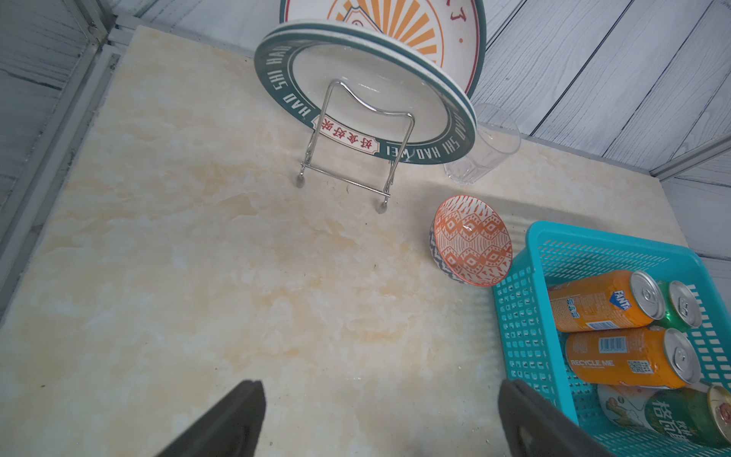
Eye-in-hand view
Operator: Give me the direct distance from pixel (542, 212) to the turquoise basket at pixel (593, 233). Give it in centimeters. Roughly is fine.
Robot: 15
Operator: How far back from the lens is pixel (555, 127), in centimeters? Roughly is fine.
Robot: 53
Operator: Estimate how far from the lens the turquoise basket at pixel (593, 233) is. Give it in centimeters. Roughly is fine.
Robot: 32
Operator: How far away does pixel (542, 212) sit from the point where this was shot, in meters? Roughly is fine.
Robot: 0.46
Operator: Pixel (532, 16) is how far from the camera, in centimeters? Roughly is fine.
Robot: 36
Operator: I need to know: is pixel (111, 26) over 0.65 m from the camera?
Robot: no
